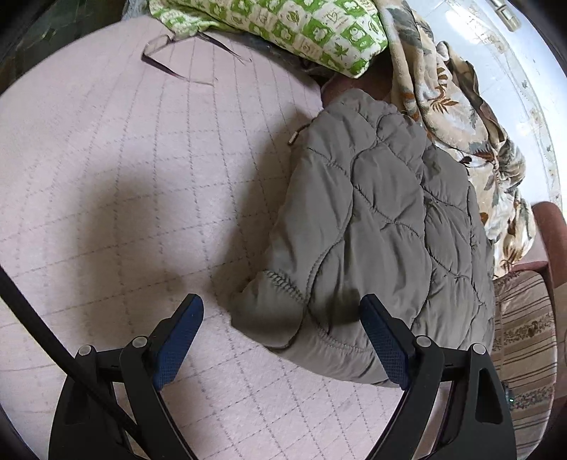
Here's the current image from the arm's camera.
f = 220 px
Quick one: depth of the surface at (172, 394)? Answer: 10.5 centimetres
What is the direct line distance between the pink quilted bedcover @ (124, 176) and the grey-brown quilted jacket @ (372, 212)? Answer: 19.9 centimetres
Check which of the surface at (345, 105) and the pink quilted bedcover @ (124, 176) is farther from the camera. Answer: The surface at (345, 105)
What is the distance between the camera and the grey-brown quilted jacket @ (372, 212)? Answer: 15.0 centimetres
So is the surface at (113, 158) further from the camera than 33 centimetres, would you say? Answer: No
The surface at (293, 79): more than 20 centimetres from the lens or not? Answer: Yes
